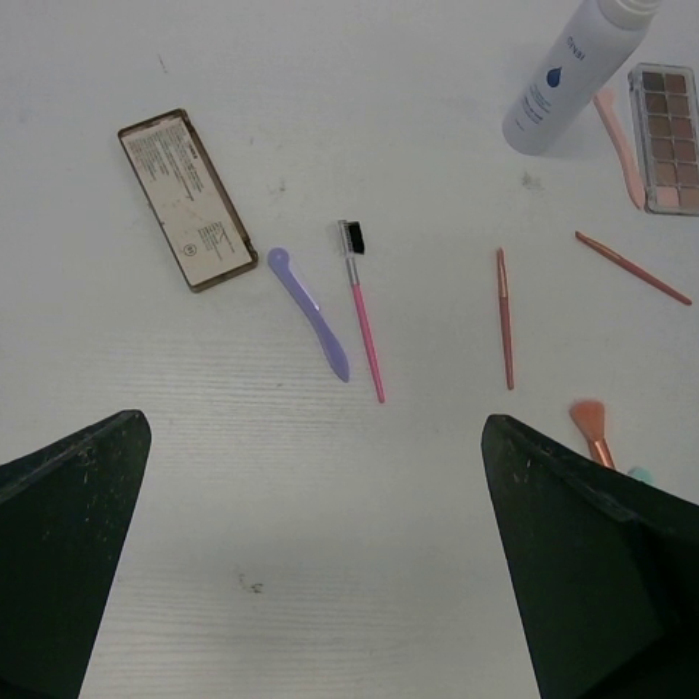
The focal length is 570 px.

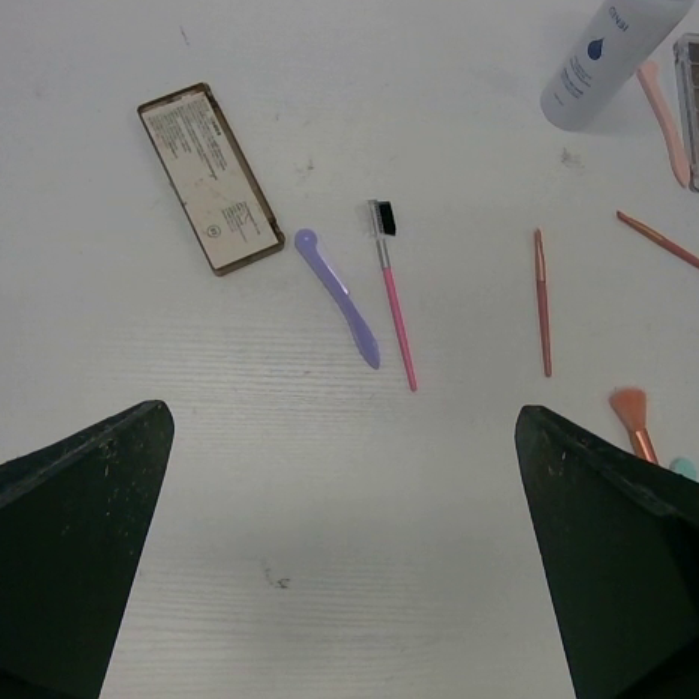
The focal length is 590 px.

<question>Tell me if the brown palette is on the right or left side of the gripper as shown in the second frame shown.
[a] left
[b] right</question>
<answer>a</answer>
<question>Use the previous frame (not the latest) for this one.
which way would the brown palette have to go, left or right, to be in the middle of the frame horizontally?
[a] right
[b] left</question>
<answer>b</answer>
